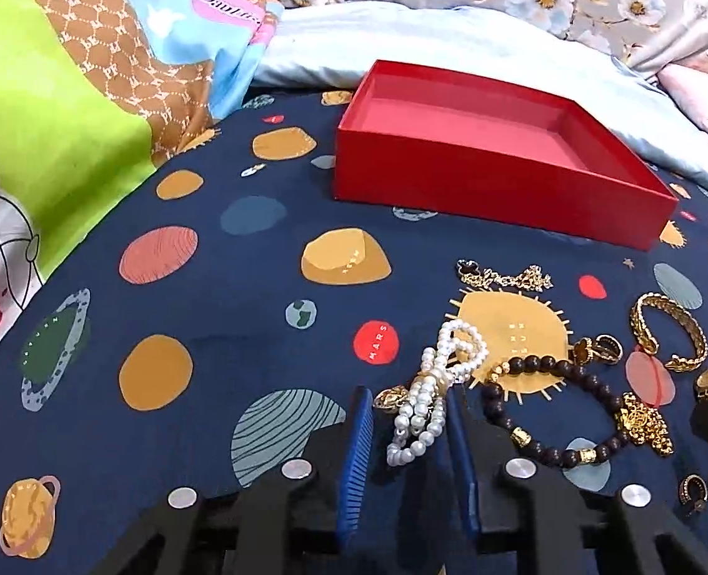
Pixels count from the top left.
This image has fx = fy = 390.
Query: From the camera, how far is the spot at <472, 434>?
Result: 8.8 centimeters.
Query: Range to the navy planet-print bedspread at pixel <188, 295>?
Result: 17.7 centimeters.
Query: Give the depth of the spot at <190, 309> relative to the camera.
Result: 17.0 centimeters.
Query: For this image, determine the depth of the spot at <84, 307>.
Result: 16.6 centimeters.
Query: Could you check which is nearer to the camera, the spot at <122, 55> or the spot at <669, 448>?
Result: The spot at <669, 448>.
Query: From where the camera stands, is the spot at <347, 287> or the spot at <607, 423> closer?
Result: The spot at <607, 423>.
